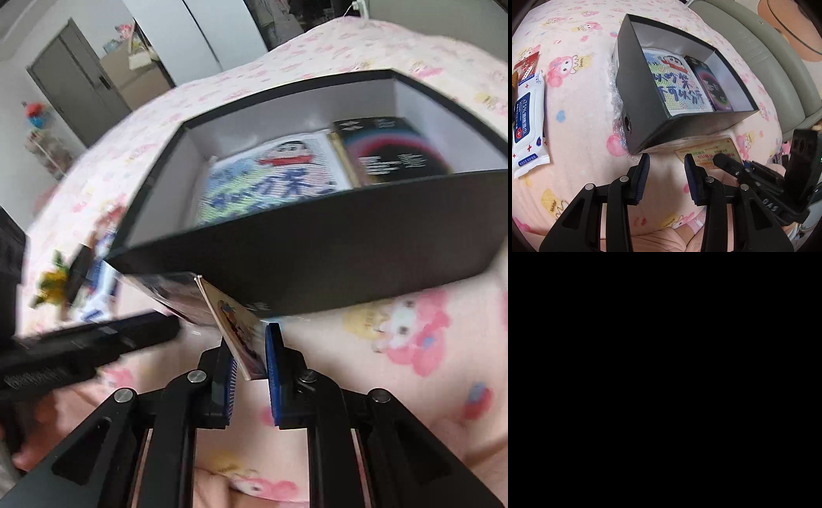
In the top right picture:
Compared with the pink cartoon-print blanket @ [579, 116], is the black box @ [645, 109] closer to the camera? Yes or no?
yes
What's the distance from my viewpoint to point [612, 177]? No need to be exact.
From the lens, point [612, 177] is about 14 centimeters away.
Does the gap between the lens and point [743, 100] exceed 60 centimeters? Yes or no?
no
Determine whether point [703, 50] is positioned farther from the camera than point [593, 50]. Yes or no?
yes
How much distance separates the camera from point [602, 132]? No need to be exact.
Looking through the camera, point [602, 132] is about 15 centimeters away.
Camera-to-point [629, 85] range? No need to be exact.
The range from the camera to point [629, 85] is 13 centimeters.
